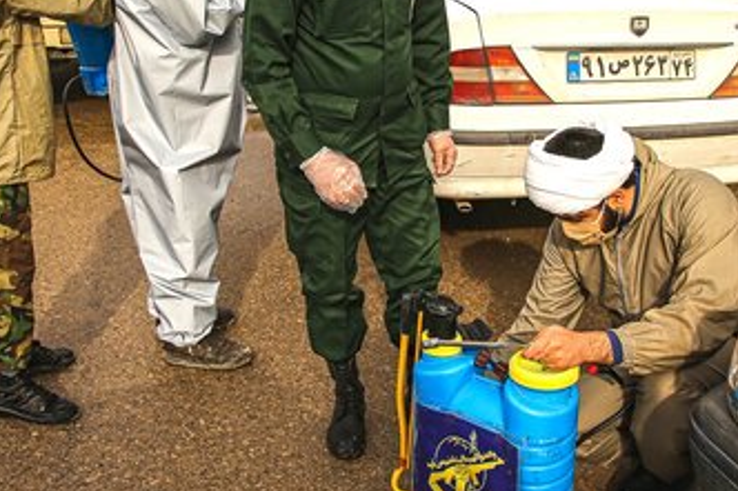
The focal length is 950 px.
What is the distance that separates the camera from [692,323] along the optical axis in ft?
7.48

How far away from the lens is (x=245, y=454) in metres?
2.92

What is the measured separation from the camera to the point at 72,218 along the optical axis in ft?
16.9

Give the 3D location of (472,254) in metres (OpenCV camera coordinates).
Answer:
(0.48, 0.04, 4.37)

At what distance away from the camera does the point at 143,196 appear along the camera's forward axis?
3.28 meters

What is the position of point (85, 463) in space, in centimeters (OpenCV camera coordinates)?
(-84, 64, 292)

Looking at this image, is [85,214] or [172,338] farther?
[85,214]

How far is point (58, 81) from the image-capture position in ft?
27.5

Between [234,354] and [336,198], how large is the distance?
1191mm

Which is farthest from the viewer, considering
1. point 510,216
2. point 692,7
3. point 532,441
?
point 510,216

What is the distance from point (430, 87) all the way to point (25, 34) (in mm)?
1244

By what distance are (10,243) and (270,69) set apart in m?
1.06

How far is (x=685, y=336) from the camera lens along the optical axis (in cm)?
227

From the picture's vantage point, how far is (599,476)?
2.75 metres

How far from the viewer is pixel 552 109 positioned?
3.64m

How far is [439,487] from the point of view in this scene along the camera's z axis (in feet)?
7.46

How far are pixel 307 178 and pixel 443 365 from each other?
657mm

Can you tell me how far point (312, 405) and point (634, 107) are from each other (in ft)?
5.59

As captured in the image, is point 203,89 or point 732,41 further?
point 732,41

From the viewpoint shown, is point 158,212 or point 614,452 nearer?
point 614,452

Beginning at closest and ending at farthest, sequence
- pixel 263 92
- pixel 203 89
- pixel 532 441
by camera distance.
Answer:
pixel 532 441 < pixel 263 92 < pixel 203 89

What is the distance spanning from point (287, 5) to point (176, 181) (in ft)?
3.06

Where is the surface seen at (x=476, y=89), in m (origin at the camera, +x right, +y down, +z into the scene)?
(0.41, -0.60, 3.61)
